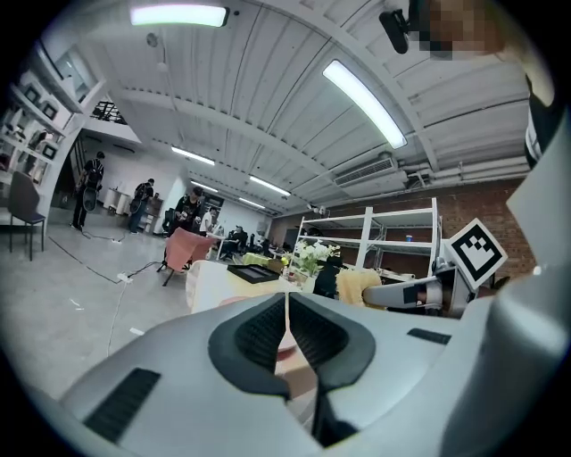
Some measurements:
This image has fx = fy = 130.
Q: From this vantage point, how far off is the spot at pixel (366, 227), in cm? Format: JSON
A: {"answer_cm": 193.2}
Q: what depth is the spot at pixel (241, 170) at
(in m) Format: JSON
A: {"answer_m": 3.878}
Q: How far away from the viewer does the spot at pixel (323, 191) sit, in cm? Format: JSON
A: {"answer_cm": 371.0}
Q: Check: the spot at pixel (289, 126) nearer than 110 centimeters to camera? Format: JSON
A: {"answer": false}
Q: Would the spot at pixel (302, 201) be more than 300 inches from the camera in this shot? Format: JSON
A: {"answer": false}
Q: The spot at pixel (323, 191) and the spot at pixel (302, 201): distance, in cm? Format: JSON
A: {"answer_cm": 112.8}
